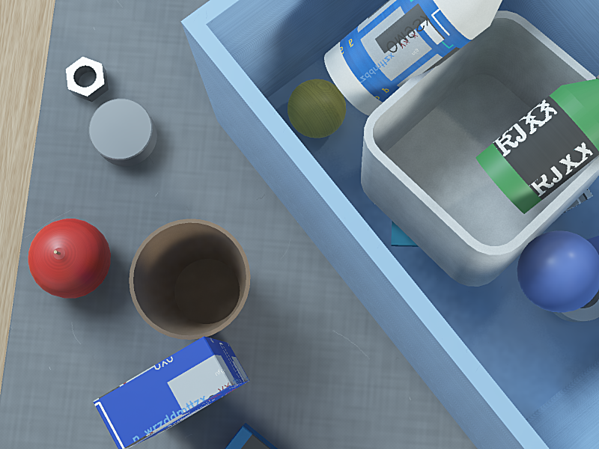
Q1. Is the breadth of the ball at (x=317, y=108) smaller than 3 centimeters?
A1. No.

